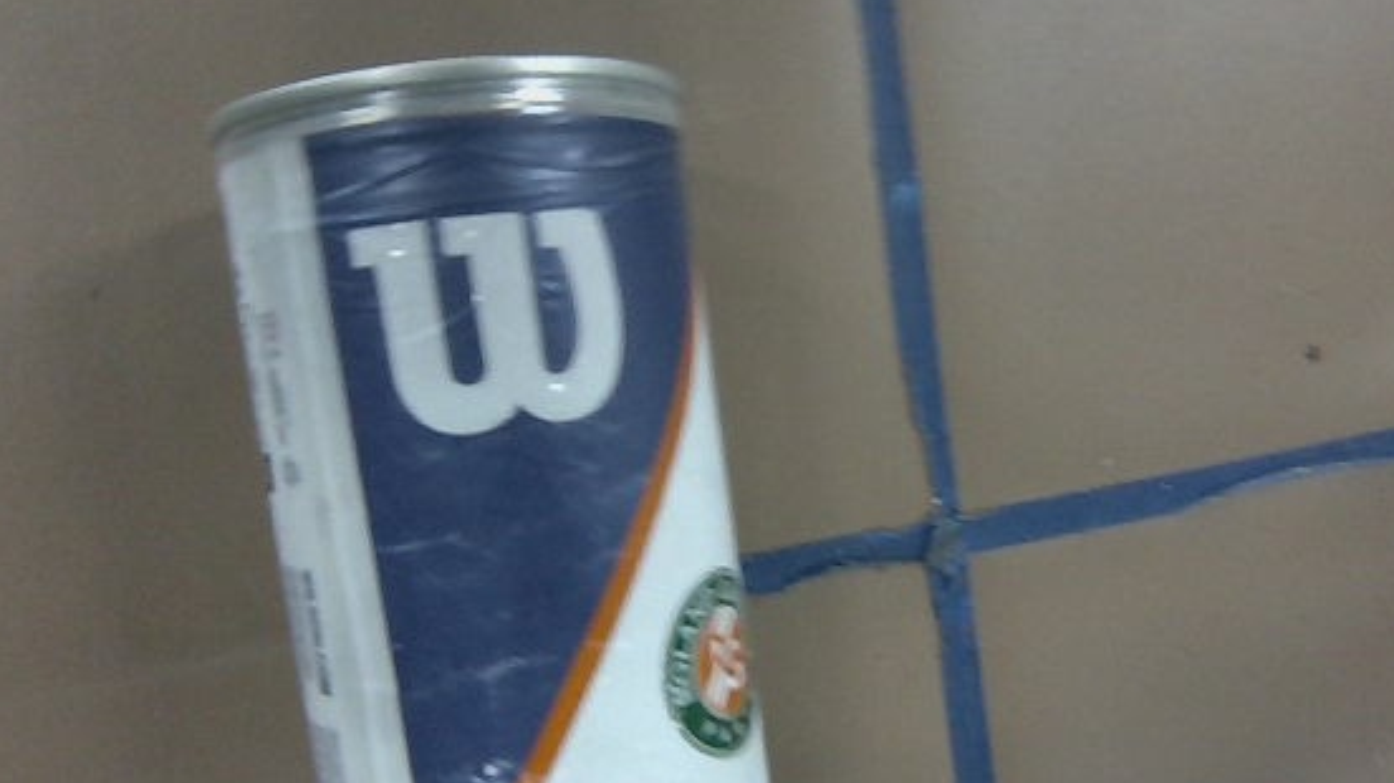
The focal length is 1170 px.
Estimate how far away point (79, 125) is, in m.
0.208
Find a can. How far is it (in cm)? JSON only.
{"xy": [481, 372], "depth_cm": 15.8}
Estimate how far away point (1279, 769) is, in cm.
29.1
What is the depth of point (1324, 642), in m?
0.293
